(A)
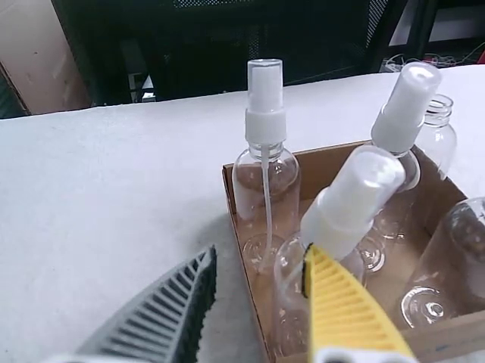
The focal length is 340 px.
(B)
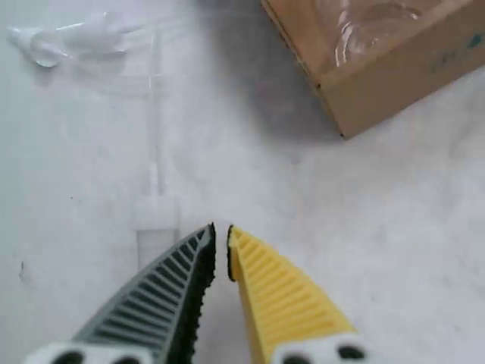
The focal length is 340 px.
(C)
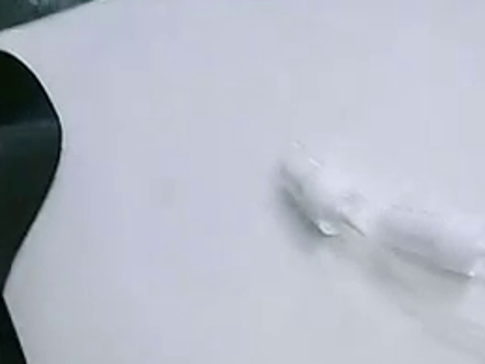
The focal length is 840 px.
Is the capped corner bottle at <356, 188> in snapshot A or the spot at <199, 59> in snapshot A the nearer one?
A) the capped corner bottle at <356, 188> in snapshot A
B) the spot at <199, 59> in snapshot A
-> A
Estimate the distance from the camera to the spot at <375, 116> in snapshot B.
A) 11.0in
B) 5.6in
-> B
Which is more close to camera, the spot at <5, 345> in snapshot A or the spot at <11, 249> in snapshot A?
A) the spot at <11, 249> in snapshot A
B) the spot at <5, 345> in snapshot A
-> B
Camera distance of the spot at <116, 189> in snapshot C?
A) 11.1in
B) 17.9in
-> B
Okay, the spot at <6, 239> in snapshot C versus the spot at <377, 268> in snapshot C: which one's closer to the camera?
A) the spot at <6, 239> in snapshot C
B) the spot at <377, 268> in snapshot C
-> B
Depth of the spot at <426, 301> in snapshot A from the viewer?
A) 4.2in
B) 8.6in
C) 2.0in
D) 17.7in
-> B
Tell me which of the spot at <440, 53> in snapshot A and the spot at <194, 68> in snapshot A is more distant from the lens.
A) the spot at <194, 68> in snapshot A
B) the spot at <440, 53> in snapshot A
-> B
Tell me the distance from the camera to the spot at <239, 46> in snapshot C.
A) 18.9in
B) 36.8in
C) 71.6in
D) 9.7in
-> A
